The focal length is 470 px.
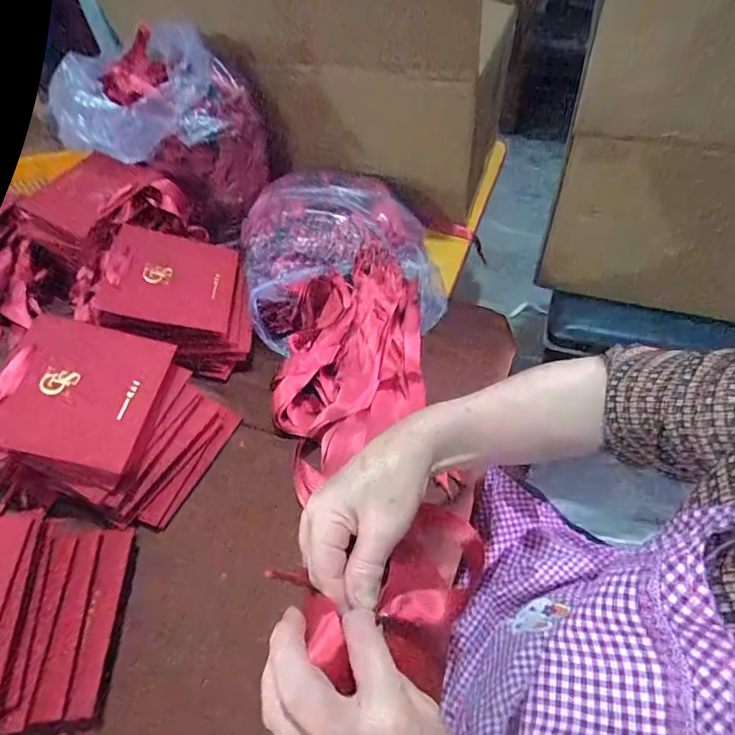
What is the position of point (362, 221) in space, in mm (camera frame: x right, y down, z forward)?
(-7, -197, 639)

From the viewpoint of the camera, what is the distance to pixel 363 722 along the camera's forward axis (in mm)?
222

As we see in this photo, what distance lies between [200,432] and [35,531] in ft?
0.541

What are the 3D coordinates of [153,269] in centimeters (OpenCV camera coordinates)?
(-25.3, -11.6, 56.1)

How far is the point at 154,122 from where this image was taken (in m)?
0.627

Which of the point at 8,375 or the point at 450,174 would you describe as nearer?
the point at 8,375

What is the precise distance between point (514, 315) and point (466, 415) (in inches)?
40.84

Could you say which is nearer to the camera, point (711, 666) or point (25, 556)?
point (711, 666)

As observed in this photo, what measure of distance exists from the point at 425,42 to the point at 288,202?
28.0 centimetres

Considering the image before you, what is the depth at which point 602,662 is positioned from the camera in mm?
249

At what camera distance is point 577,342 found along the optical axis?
695 millimetres

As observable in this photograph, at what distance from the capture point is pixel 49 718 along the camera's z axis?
0.348 m

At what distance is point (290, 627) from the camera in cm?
25.1

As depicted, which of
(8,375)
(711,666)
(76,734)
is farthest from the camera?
(8,375)

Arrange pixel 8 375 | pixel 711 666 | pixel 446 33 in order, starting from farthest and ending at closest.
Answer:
pixel 446 33, pixel 8 375, pixel 711 666

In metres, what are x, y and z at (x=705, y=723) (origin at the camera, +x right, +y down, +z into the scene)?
(0.147, 0.154, 0.205)

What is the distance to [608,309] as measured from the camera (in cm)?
68.6

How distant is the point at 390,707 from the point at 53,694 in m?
0.294

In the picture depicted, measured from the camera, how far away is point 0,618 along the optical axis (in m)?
0.359

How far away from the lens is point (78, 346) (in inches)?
18.51

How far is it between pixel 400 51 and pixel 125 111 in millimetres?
394

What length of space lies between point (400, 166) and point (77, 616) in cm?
112.8

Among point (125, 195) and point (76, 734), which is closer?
point (76, 734)
